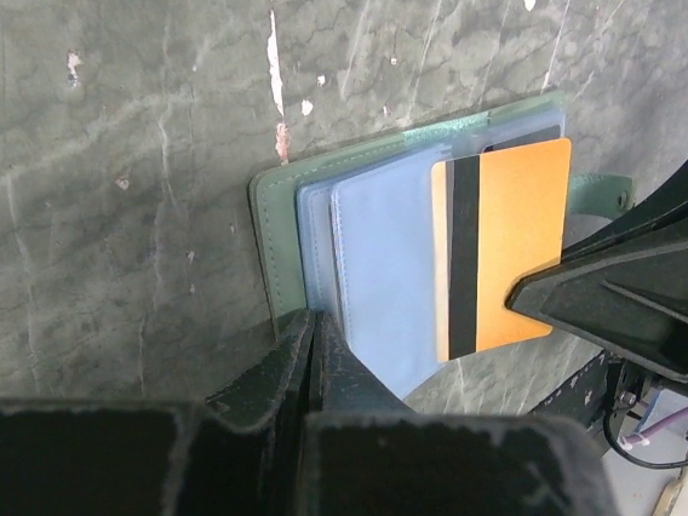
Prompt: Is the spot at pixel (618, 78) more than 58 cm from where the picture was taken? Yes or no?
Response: No.

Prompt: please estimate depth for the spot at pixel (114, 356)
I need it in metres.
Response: 0.118 m.

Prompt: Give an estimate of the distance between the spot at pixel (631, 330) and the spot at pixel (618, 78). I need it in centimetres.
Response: 13.5 cm or so.

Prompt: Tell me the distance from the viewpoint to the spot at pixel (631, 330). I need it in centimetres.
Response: Estimated at 19.5 cm.

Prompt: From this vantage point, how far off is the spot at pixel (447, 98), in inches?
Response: Depth: 6.7 in.

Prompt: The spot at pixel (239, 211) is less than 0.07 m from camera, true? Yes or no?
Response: No.

